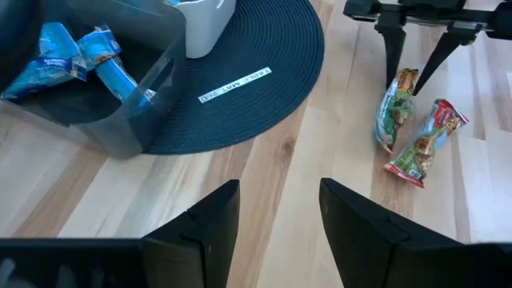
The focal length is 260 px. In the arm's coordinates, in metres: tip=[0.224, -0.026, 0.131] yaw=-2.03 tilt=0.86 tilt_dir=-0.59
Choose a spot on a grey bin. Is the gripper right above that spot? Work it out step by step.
Grey bin: at (77, 104)
Spot straight below the gripper: (246, 243)
Gap right in the picture ≈ -0.185 m
Gap up in the picture ≈ 0.136 m
Picture right, in the arm's axes = (cos(yaw), sin(yaw)) = (cos(-2.03), sin(-2.03)) = (-0.443, -0.896)
Picture up, in the arm's axes = (-sin(yaw), cos(yaw)) = (0.896, -0.443)
Move = gap right · picture right + gap up · picture up = -0.185 · (-0.443, -0.896) + 0.136 · (0.896, -0.443) = (0.204, 0.106) m
Goal = tip + move = (0.224, -0.026) + (0.204, 0.106) = (0.428, 0.080) m
Distance to move = √(0.204² + 0.106²) = 0.230 m
Lined up (within 0.02 m)? 0.230 ≥ 0.02, so no
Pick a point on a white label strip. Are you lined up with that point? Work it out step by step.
White label strip: at (258, 74)
Spot straight below the gripper: (246, 243)
Gap right in the picture ≈ 0.010 m
Gap up in the picture ≈ 0.196 m
Picture right, in the arm's axes = (cos(yaw), sin(yaw)) = (cos(-2.03), sin(-2.03)) = (-0.443, -0.896)
Picture up, in the arm's axes = (-sin(yaw), cos(yaw)) = (0.896, -0.443)
Move = gap right · picture right + gap up · picture up = 0.010 · (-0.443, -0.896) + 0.196 · (0.896, -0.443) = (0.171, -0.096) m
Goal = tip + move = (0.224, -0.026) + (0.171, -0.096) = (0.395, -0.122) m
Distance to move = √(0.171² + (-0.096)²) = 0.196 m
Lined up (within 0.02 m)? 0.196 ≥ 0.02, so no
